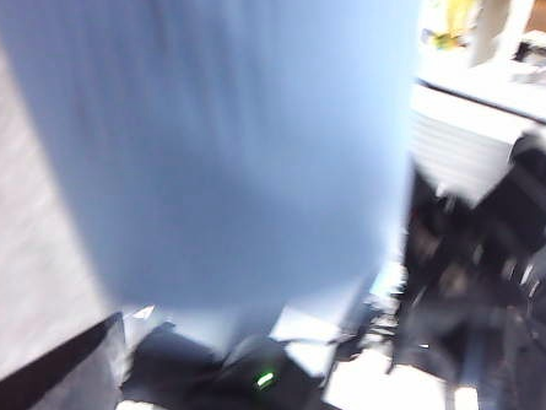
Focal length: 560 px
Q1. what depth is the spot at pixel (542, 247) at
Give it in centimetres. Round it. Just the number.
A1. 29

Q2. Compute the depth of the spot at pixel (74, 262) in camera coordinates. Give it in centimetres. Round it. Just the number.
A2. 35

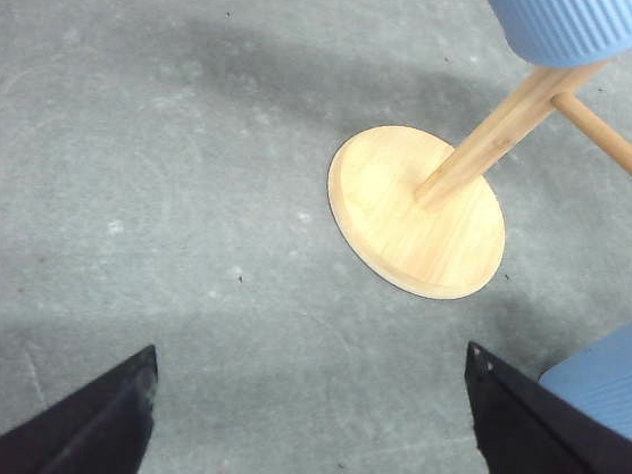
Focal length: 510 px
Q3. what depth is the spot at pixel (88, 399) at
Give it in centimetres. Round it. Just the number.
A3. 10

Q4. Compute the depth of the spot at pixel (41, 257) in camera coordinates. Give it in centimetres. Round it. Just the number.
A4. 28

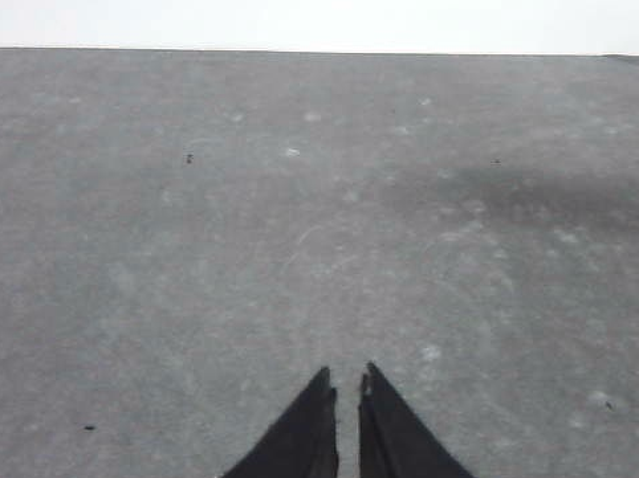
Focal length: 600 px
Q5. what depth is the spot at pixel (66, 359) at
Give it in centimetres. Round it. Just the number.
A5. 29

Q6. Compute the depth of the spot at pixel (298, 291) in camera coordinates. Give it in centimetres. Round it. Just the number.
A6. 33

